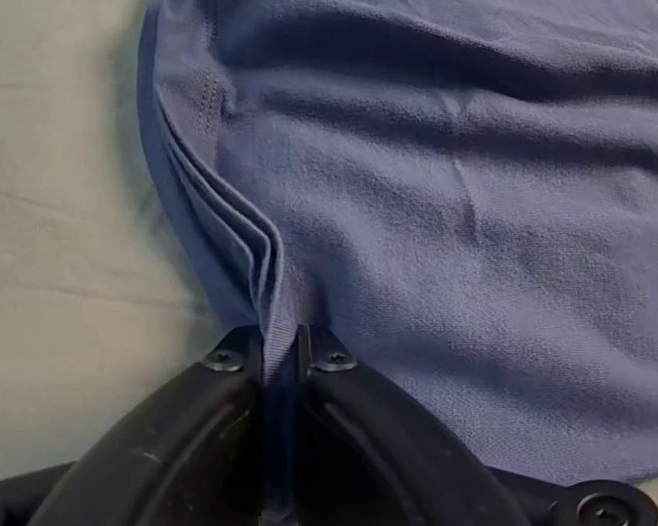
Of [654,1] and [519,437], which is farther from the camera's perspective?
[654,1]

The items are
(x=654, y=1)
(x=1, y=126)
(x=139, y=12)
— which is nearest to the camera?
(x=1, y=126)

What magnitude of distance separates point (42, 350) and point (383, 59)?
13.4 cm

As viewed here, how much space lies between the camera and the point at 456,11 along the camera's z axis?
15.3 cm

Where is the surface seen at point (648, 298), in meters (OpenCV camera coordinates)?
(0.102, 0.018, 0.124)

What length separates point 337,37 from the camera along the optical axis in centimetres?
13.3

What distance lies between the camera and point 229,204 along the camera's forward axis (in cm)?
11.3

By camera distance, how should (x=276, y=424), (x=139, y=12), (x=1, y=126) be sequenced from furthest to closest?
(x=139, y=12)
(x=1, y=126)
(x=276, y=424)

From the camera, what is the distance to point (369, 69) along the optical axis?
0.14m

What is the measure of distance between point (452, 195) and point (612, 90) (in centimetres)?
9.4

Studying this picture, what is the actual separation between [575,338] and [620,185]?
6.0 cm

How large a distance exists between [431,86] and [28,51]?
5.85 inches

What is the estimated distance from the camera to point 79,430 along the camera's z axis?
0.10 metres

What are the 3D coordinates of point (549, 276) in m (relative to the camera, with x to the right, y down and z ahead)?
(0.063, 0.007, 0.122)

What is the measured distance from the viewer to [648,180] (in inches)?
5.52

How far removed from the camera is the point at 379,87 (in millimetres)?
134

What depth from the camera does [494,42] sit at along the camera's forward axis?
0.14 m

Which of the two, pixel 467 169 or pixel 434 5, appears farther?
pixel 434 5

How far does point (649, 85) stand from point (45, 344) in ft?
0.77

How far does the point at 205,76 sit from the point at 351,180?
0.187ft

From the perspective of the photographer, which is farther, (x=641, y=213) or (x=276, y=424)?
(x=641, y=213)

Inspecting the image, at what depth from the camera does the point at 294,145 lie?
124 millimetres

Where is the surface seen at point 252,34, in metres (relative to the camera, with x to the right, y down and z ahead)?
(-0.025, -0.074, 0.131)
